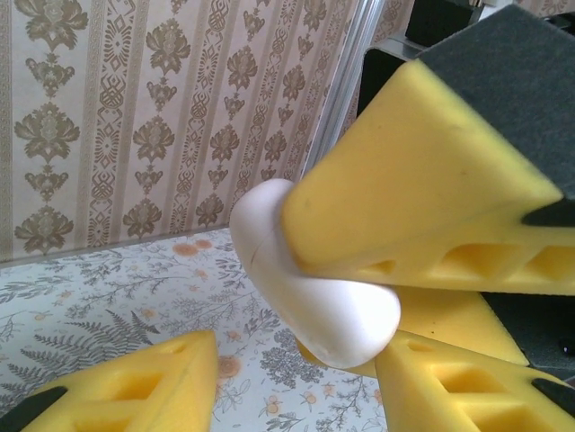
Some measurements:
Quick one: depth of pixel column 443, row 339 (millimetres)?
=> About 99 millimetres from the camera.
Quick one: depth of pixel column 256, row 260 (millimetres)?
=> About 70 millimetres from the camera.
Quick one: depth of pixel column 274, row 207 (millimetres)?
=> About 74 millimetres from the camera.
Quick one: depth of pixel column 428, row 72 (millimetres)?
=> About 55 millimetres from the camera.
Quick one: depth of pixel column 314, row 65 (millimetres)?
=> About 729 millimetres from the camera.
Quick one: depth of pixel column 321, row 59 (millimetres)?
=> About 736 millimetres from the camera.
